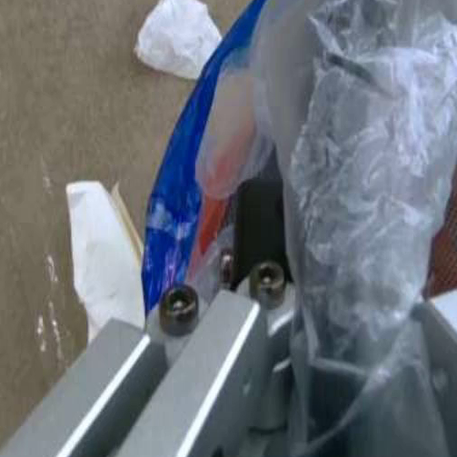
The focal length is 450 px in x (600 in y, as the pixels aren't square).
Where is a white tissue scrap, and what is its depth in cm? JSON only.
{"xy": [180, 36], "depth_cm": 51.6}
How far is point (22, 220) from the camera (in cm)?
41.5
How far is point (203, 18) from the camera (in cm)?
55.0
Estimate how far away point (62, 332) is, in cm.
39.8
